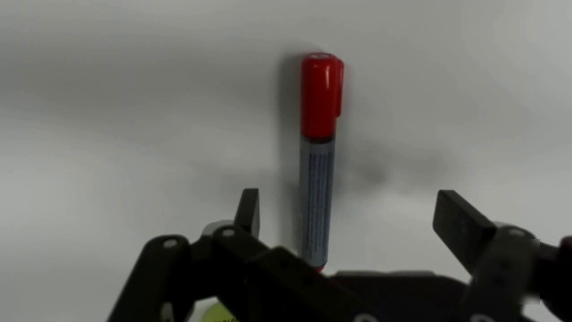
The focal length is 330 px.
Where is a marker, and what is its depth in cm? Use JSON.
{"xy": [317, 174], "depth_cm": 16.9}
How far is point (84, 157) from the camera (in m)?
0.190
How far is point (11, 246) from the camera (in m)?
0.229
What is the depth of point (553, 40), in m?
0.148
